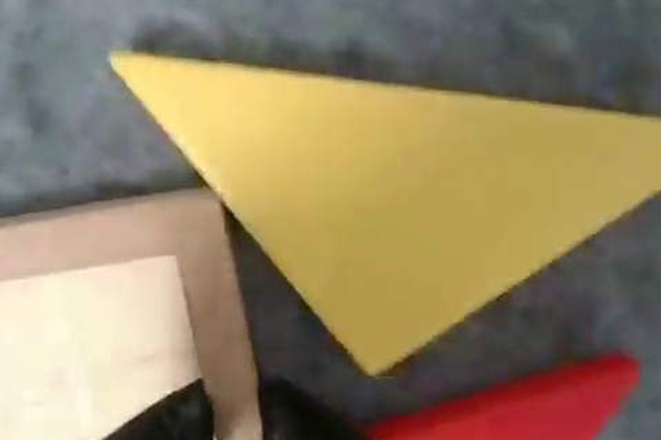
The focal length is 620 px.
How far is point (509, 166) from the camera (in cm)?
9.3
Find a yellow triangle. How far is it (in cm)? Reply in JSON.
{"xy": [400, 203], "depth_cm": 9.7}
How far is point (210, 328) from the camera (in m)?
0.11
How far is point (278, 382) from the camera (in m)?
0.12
